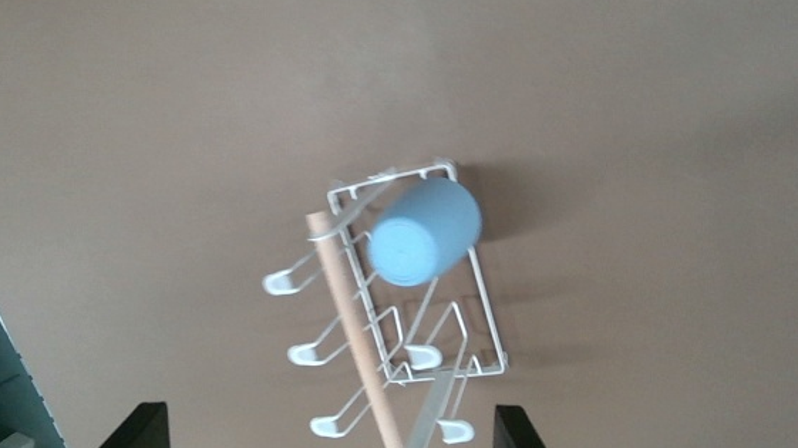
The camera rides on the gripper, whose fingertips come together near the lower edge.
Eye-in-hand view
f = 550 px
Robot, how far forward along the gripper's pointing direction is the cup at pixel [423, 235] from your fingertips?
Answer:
roughly 23.2 centimetres
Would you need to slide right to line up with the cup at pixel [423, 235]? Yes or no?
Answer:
yes
